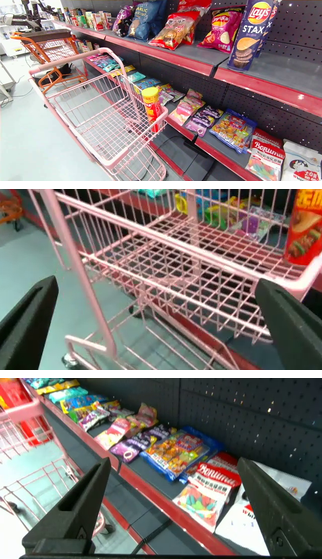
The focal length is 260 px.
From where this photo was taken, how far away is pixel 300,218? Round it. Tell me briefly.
Pixel 300,218 sits 18 inches from the camera.
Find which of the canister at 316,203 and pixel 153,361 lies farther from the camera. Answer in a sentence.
Of the canister at 316,203 and pixel 153,361, the camera is farther from pixel 153,361.
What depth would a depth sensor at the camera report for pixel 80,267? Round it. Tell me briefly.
The depth at pixel 80,267 is 18 inches.
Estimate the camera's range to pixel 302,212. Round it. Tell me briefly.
The distance from the camera to pixel 302,212 is 17 inches.
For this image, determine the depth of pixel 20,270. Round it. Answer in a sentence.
Relative to the camera, pixel 20,270 sits at a depth of 54 inches.
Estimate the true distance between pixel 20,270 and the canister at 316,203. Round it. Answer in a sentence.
A string stretched from pixel 20,270 to the canister at 316,203 would measure 55 inches.
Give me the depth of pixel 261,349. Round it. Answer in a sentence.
In this image, the depth of pixel 261,349 is roughly 36 inches.
